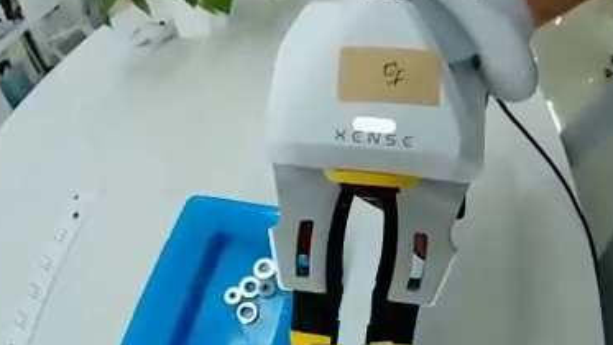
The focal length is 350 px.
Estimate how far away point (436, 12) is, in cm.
8.7
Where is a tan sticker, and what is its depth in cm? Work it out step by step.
Pixel: (378, 74)
Endpoints: (340, 72), (440, 79)
Size in pixels = √((440 − 340)² + (79 − 72)²) = 100 px
Physical size ≈ 2.5 cm
Depth = focal length × physical size ÷ size in pixels = 350 × 2.5 ÷ 100 = 8.8 cm
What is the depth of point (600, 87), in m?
1.712
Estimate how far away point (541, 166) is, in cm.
35.2
